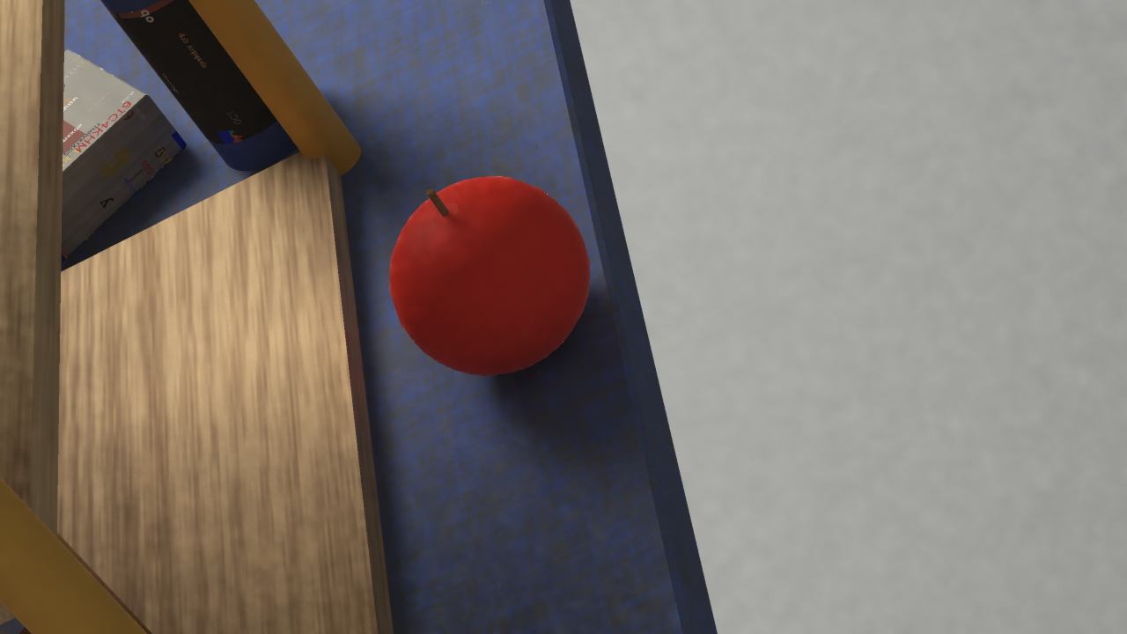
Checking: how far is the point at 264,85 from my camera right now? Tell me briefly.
About 986mm.
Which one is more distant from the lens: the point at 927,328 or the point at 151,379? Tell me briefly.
I'd go with the point at 927,328.
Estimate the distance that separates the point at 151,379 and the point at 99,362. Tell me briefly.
Around 32mm, point to point.
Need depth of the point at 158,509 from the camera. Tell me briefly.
I'd estimate 912mm.
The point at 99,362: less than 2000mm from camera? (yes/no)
Yes
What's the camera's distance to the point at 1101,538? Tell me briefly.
I'd say 1939mm.
